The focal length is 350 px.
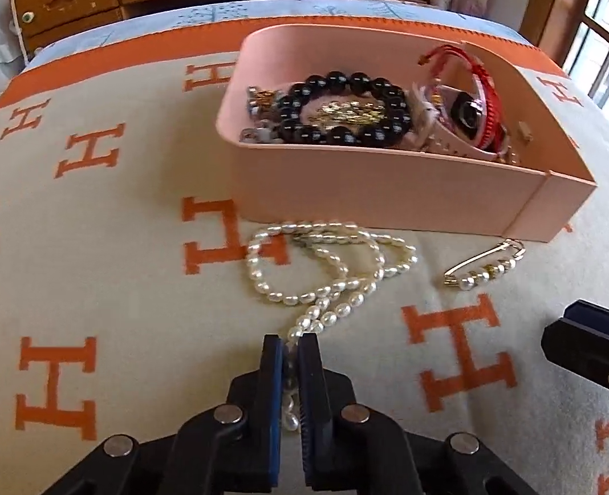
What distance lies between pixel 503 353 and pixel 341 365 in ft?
0.238

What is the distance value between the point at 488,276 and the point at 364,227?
0.211ft

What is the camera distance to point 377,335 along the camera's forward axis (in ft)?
0.437

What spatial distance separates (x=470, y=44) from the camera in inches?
7.59

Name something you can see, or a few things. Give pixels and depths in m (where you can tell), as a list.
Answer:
- pink jewelry tray (376, 182): 0.136 m
- white pearl necklace (331, 265)
- black bead bracelet (342, 108)
- red bangle (473, 82)
- gold pearl brooch pin (484, 271): 0.148 m

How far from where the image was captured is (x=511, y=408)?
116mm

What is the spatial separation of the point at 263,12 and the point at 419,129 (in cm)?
26.5

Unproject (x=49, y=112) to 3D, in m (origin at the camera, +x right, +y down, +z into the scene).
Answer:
(-0.207, -0.114, 0.216)

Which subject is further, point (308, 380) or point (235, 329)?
point (235, 329)

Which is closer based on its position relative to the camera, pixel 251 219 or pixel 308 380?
pixel 308 380

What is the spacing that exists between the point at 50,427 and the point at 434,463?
0.463 feet

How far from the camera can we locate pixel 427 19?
34.0cm

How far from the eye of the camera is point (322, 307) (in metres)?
0.139

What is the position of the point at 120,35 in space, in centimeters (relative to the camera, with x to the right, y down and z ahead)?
(-20.0, -24.0, 29.9)

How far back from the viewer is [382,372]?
0.125 meters

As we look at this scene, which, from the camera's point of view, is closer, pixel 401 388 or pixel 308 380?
pixel 308 380

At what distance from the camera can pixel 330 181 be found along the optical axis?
13.7 cm

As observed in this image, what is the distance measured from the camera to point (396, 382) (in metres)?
0.123
